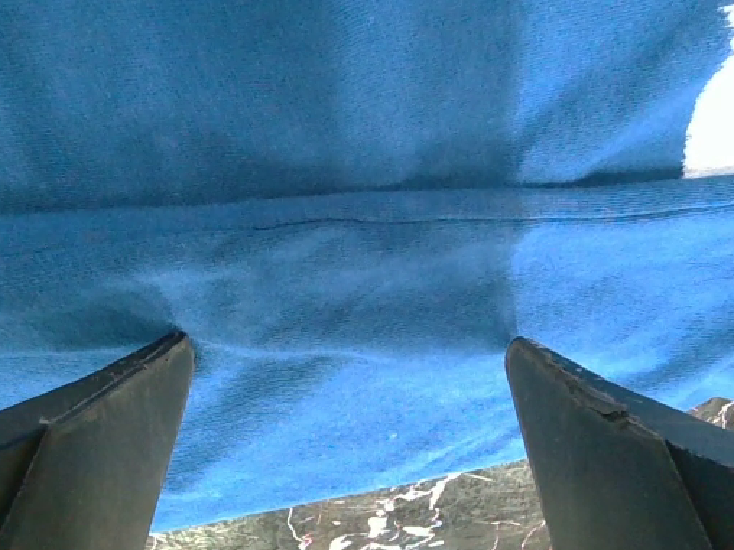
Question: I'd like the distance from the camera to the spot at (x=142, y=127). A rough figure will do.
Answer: 4 in or so.

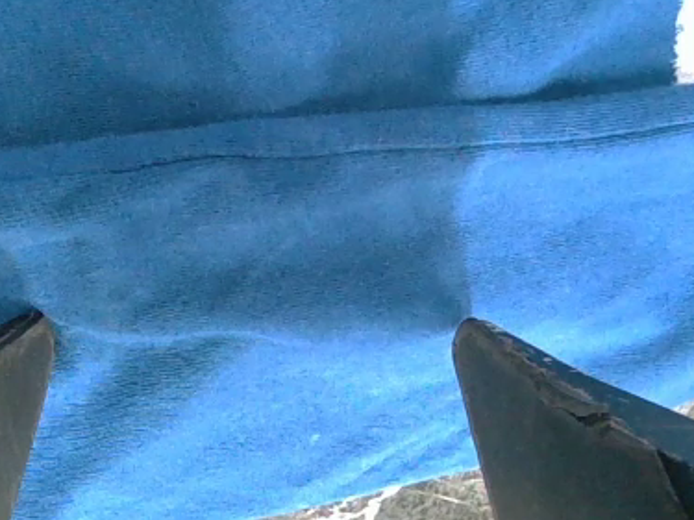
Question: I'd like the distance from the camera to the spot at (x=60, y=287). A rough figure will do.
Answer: 5 in or so.

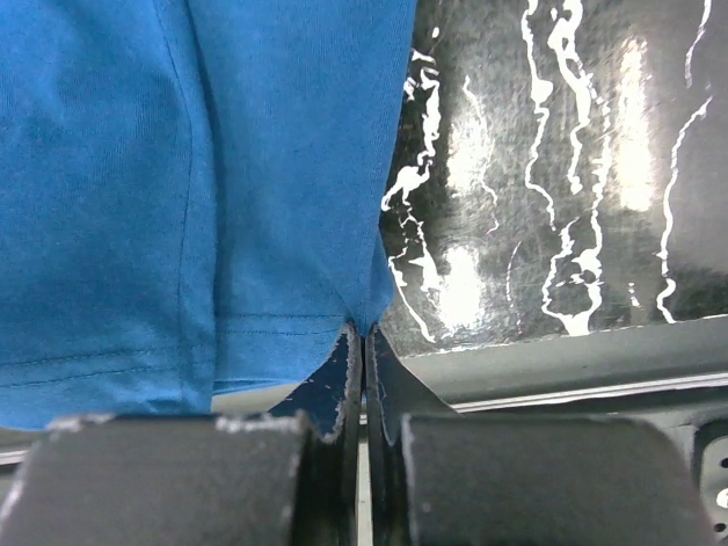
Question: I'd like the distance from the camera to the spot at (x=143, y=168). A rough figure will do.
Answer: 6 in or so.

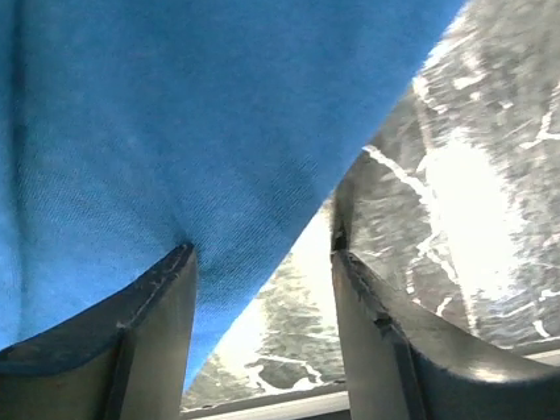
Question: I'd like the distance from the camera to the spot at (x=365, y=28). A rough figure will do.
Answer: 4 in or so.

